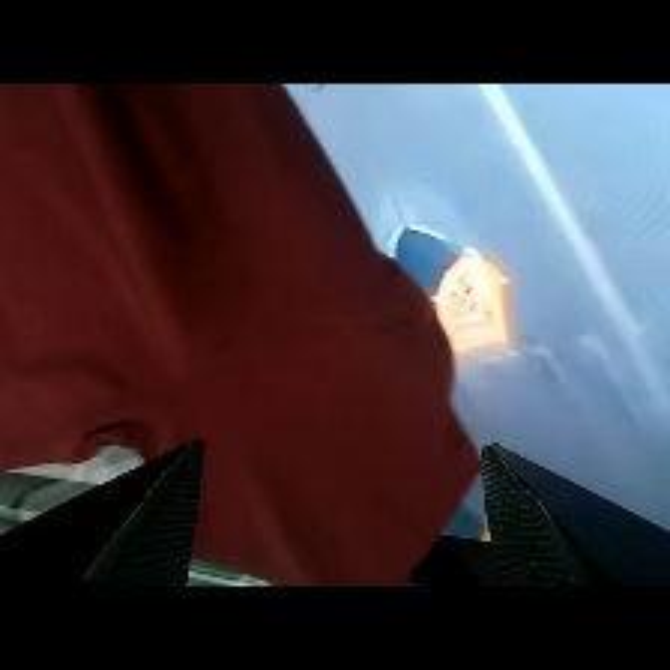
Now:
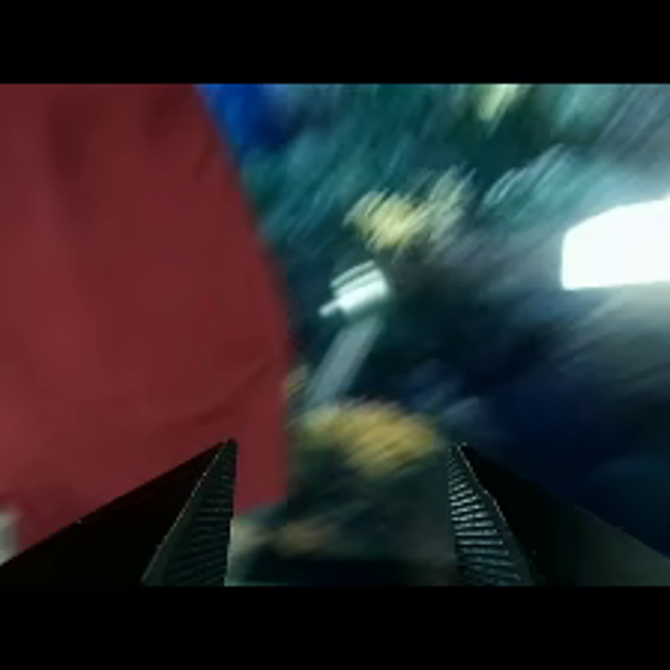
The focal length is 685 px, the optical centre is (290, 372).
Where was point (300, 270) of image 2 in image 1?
moved
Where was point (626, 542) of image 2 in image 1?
on the gripper
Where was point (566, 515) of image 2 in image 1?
on the gripper
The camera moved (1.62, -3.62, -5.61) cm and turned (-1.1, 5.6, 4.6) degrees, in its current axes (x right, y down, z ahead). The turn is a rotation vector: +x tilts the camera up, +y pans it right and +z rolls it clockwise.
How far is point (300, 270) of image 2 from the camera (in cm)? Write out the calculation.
In image 1: it moved, so can't triangulate
Depth by eye ≈ 28.4 cm
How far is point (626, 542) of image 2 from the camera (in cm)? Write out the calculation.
In image 1: it moves with the camera, so can't triangulate
Depth by eye ≈ 11.8 cm
